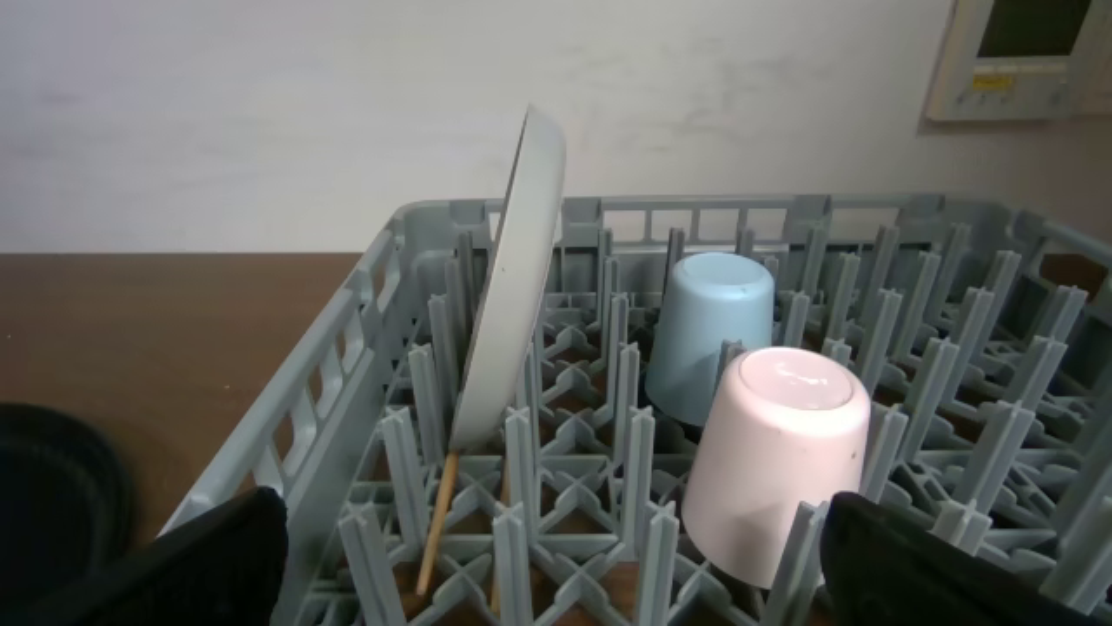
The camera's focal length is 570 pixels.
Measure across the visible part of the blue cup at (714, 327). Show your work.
True span ≈ 10.3 cm
Edges: (692, 425), (732, 254)
Span in the image = √((732 - 692)² + (425 - 254)²) = 176 px
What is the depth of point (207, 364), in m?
0.449
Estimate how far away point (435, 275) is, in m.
0.480
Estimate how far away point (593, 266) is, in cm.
49.5
